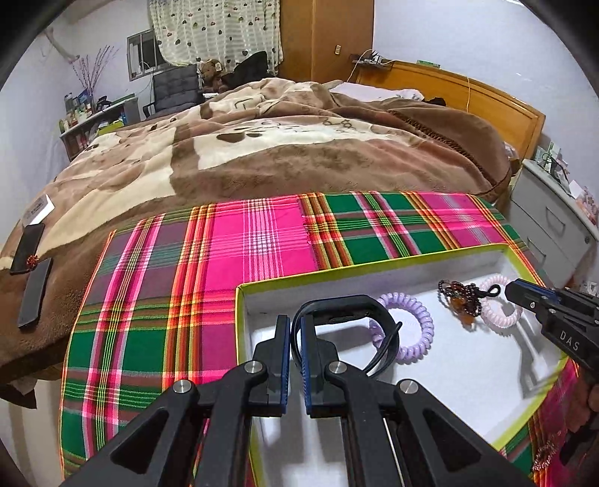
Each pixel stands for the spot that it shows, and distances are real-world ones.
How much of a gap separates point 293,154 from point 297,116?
39.0cm

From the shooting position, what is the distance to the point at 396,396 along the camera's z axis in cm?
6.0

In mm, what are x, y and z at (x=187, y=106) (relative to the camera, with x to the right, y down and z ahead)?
(-915, -1302, 1436)

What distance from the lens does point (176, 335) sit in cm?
14.6

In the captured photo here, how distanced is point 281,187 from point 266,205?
16.2 centimetres

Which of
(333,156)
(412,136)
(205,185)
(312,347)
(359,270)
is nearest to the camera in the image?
(312,347)

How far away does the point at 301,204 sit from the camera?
0.823 feet

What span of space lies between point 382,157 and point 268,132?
315 millimetres

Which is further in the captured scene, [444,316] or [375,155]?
[375,155]

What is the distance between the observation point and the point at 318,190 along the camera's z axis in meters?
0.399

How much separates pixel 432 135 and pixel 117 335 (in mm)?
950

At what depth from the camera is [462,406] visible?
10.6cm

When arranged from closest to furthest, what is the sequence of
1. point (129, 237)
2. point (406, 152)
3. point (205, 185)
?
point (129, 237), point (205, 185), point (406, 152)

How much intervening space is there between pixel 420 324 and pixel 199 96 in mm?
2263

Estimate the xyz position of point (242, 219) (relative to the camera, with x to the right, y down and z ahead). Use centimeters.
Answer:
(-5.7, -4.4, 23.4)

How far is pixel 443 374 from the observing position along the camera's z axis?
0.125 m

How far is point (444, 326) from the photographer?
0.150 metres

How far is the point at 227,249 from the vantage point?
8.07 inches

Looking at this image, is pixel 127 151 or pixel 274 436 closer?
pixel 274 436

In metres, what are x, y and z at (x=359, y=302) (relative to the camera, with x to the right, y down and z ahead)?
(0.036, 0.023, 0.130)

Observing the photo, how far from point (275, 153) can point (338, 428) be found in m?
0.510

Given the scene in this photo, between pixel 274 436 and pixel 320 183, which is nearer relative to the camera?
pixel 274 436

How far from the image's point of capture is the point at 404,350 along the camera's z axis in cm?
13.6
